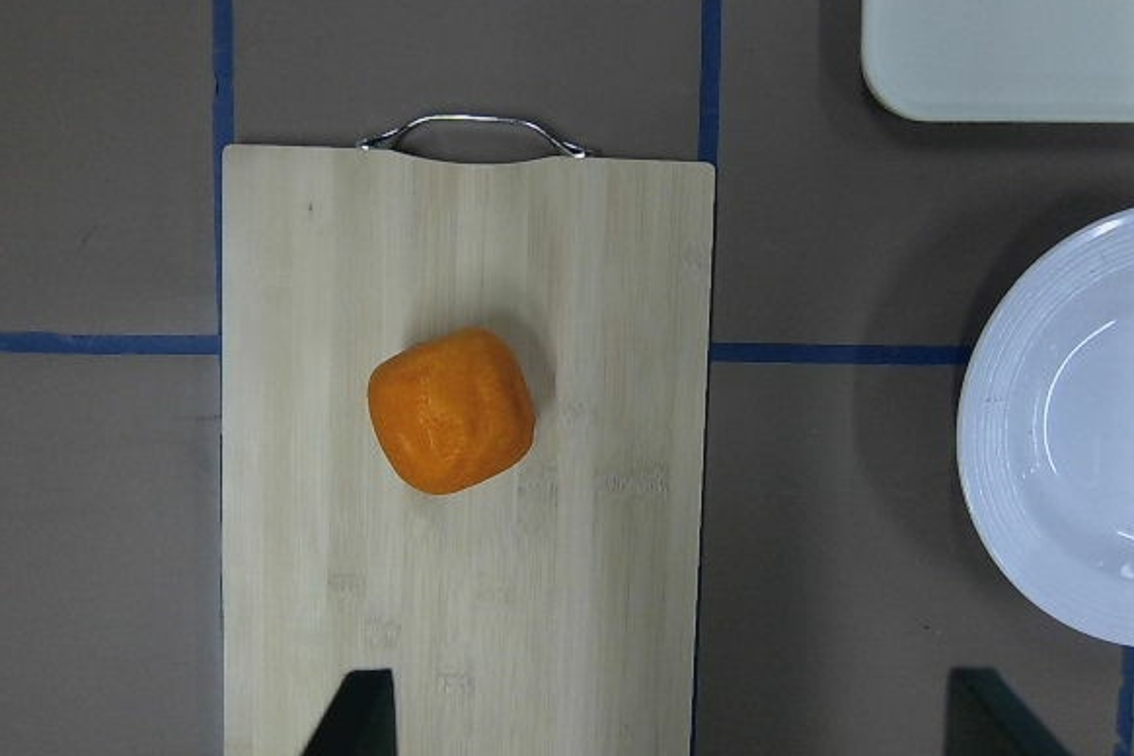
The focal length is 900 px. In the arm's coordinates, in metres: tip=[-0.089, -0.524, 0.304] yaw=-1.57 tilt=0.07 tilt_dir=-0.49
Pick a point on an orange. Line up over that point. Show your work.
Orange: pixel (451, 412)
Spot straight below the gripper: (604, 450)
Gap right in the image ≈ -0.068 m
Gap up in the image ≈ 0.028 m
Image right, in the arm's axes = (cos(yaw), sin(yaw)) = (cos(-1.57), sin(-1.57)) = (0.001, -1.000)
Image up, in the arm's axes = (-sin(yaw), cos(yaw)) = (1.000, 0.001)
Move = gap right × image right + gap up × image up = -0.068 × (0.001, -1.000) + 0.028 × (1.000, 0.001) = (0.028, 0.068) m
Target = tip + move = (-0.089, -0.524) + (0.028, 0.068) = (-0.061, -0.456) m
Length of the move = √(0.028² + 0.068²) = 0.074 m
Already lined up (within 0.02 m)? 0.074 ≥ 0.02, so no
